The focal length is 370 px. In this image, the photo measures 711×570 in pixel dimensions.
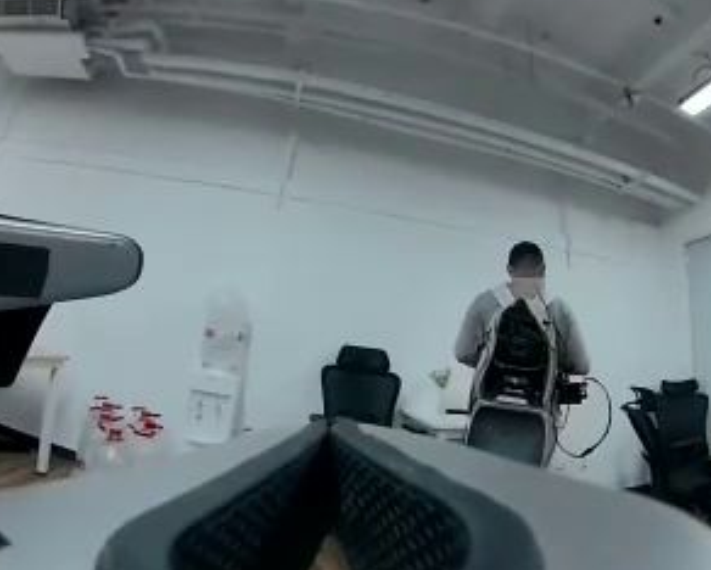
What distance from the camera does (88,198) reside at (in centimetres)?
228.2

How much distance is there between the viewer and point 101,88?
2.446 meters

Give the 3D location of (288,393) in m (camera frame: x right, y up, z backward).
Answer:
(-0.426, -0.704, -2.332)

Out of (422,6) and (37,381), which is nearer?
(37,381)

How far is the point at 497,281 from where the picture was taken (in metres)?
2.781

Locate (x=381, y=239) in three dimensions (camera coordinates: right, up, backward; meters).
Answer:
(0.188, 0.326, -2.664)

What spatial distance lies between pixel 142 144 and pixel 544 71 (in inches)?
132.12

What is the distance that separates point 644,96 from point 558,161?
2.690ft

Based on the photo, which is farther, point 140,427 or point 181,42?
point 181,42

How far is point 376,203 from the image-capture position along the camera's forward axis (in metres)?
2.717

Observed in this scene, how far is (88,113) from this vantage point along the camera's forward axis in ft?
7.840

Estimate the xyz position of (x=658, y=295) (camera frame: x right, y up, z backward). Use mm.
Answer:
(3006, -177, -3119)

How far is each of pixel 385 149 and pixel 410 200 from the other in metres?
0.480

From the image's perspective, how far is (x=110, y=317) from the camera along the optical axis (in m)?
2.184

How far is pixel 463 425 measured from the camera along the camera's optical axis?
201.7cm

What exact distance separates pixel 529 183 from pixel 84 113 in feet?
12.834

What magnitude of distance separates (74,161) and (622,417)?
16.286 ft

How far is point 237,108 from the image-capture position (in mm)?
2655

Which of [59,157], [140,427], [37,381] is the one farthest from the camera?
[59,157]

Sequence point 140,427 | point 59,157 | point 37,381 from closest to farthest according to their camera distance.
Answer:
point 140,427
point 37,381
point 59,157

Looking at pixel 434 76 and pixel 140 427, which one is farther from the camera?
pixel 434 76

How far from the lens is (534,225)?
297.6cm

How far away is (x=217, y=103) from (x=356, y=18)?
1297mm
